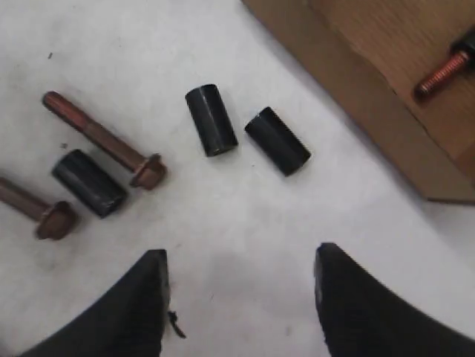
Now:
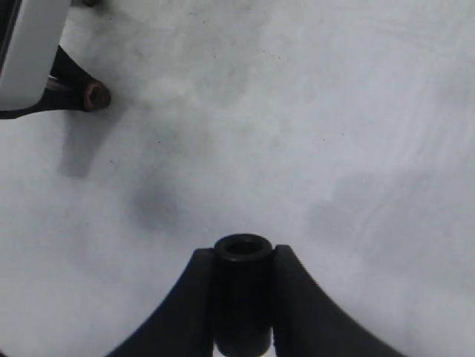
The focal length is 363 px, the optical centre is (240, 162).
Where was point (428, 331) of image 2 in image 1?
out of view
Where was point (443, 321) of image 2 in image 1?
out of view
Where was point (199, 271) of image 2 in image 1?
on the gripper
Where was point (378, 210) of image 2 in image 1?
out of view
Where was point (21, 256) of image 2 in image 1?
out of view
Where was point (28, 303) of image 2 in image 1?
out of view
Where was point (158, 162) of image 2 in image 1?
out of view
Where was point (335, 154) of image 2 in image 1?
out of view
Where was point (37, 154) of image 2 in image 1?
out of view
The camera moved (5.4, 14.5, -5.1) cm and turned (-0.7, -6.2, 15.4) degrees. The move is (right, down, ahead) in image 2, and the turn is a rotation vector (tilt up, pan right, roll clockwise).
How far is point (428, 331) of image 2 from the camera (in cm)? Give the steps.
Same point in image 1: out of view, so can't triangulate
Estimated depth ≈ 21.8 cm
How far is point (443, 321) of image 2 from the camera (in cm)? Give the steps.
Same point in image 1: out of view, so can't triangulate
Estimated depth ≈ 21.7 cm
